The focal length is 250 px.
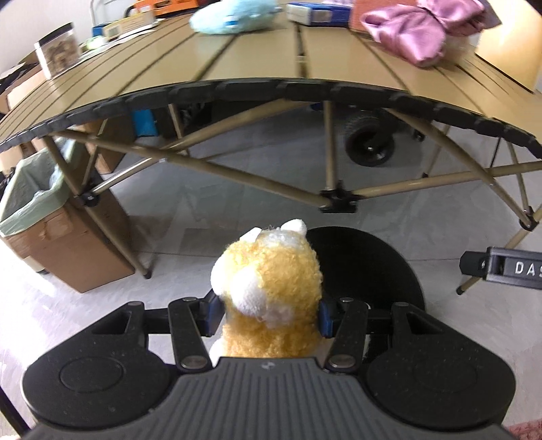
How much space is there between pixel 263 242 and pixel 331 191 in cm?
20.8

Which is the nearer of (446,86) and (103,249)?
(446,86)

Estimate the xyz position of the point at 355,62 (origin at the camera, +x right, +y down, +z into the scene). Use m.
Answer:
(0.057, -0.108, 0.135)

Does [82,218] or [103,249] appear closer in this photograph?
[82,218]

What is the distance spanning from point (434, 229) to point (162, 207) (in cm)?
81.3

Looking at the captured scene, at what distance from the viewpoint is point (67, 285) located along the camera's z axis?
22.33 inches

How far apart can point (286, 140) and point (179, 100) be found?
0.792 metres

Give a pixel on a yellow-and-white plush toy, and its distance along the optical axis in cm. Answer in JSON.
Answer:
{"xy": [271, 291], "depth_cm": 10.0}

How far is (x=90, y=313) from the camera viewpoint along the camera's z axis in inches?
20.65

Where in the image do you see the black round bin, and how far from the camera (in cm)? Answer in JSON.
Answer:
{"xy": [373, 267], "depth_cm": 33.9}

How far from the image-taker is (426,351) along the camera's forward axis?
5.6 centimetres

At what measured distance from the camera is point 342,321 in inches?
3.30

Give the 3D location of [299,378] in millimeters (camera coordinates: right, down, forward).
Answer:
(7, 37, 53)

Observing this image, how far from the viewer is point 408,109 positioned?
0.112 metres

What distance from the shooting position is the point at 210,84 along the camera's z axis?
4.67 inches

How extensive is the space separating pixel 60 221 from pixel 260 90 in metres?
0.452

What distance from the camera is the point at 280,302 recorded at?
0.330ft

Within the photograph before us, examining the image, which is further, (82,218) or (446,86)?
(82,218)

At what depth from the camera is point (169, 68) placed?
0.476ft
